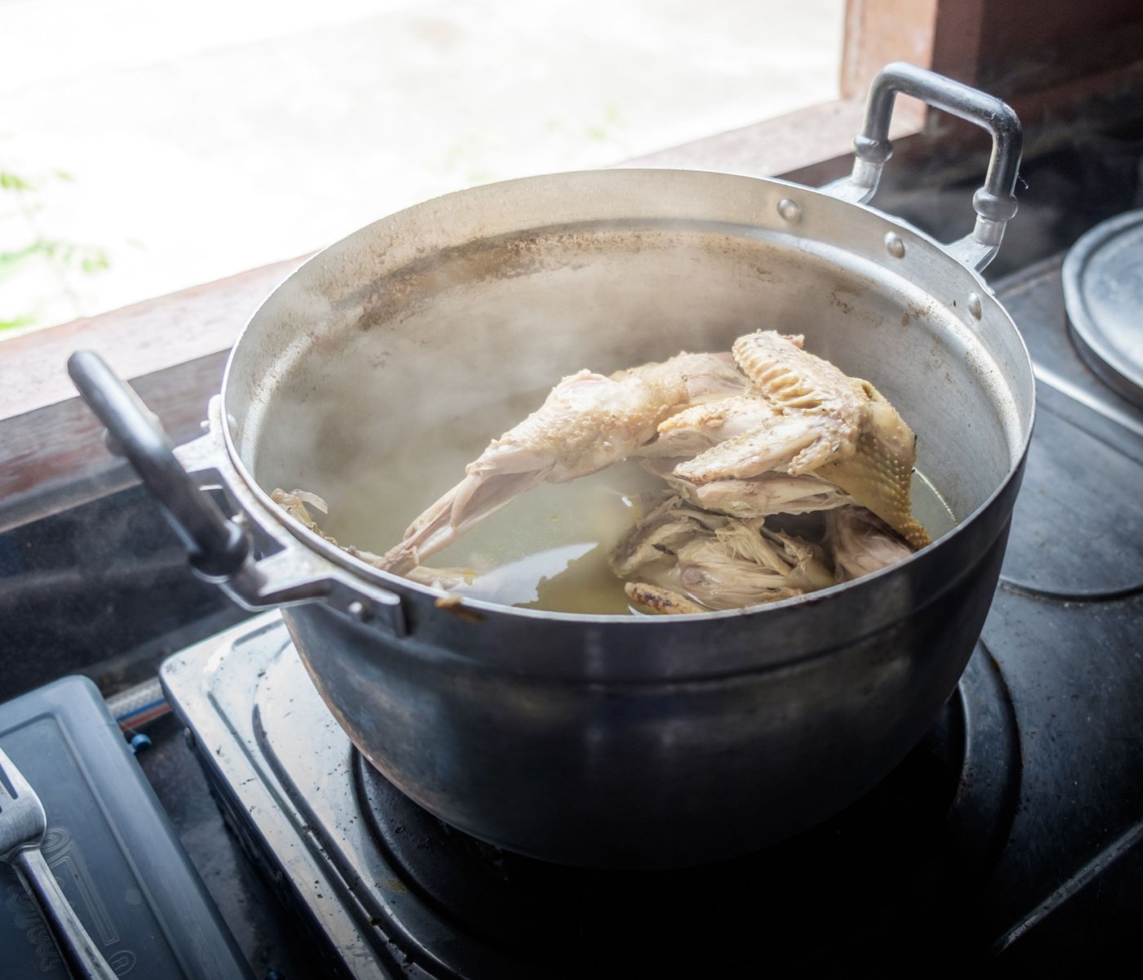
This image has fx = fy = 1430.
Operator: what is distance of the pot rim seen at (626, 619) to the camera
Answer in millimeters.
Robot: Around 501 millimeters
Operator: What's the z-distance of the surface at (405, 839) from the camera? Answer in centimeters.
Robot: Around 66.7 centimeters
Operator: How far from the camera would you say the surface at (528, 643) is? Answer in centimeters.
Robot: Around 50.9 centimeters
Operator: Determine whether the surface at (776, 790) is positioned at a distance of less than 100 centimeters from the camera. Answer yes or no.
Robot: Yes
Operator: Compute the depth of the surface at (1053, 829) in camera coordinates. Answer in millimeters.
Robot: Around 668 millimeters
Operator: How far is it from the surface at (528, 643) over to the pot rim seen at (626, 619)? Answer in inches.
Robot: Around 1.4 inches
